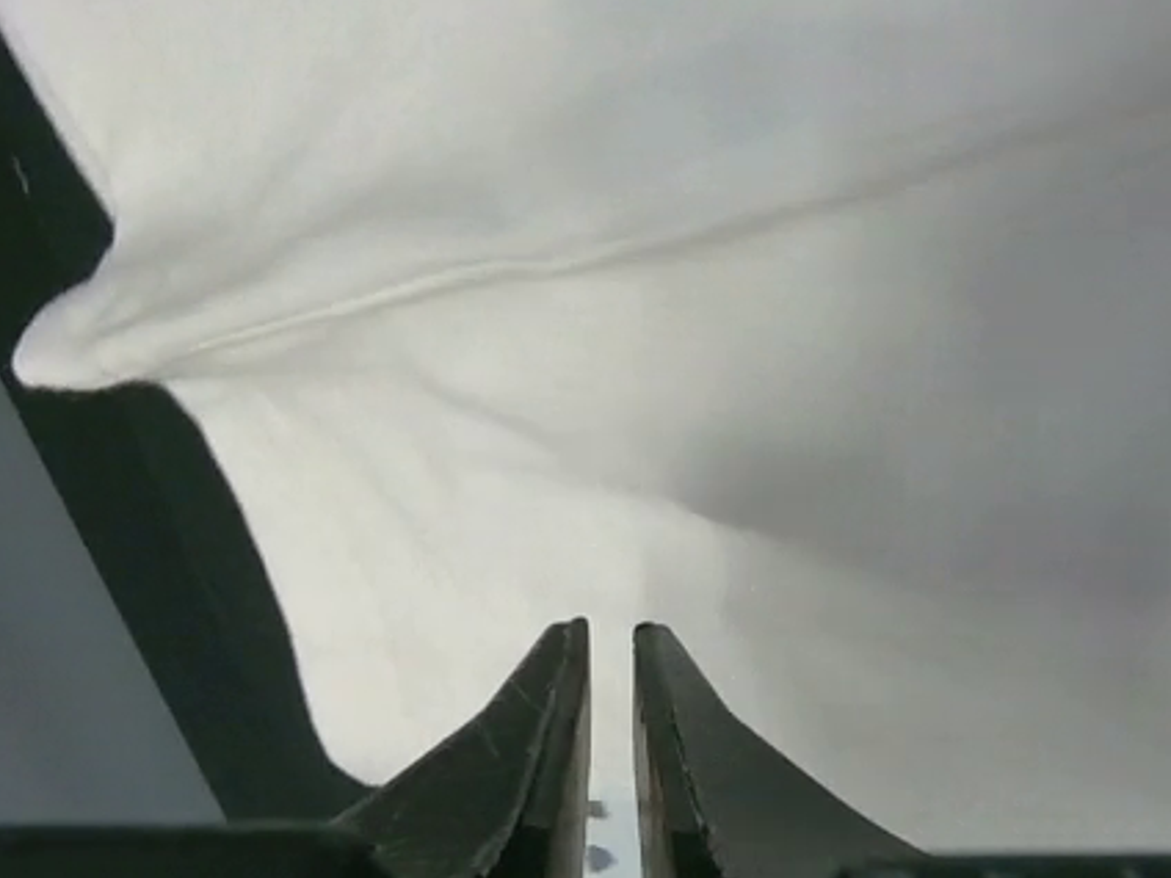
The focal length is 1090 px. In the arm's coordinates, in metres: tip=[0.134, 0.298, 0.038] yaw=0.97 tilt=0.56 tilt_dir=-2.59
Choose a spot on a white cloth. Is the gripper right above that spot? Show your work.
White cloth: at (901, 269)
Where the gripper would land: (695, 546)
Gap right in the picture ≈ 0.024 m
Gap up in the picture ≈ 0.050 m
Picture right, in the arm's axes = (cos(yaw), sin(yaw)) = (cos(0.97), sin(0.97)) = (0.565, 0.825)
Picture up, in the arm's axes = (-sin(yaw), cos(yaw)) = (-0.825, 0.565)
Move = gap right · picture right + gap up · picture up = 0.024 · (0.565, 0.825) + 0.050 · (-0.825, 0.565) = (-0.028, 0.048) m
Target = tip + move = (0.134, 0.298) + (-0.028, 0.048) = (0.106, 0.346) m
Length of the move = √((-0.028)² + 0.048²) = 0.056 m
Lined up (within 0.02 m)? 0.056 ≥ 0.02, so no
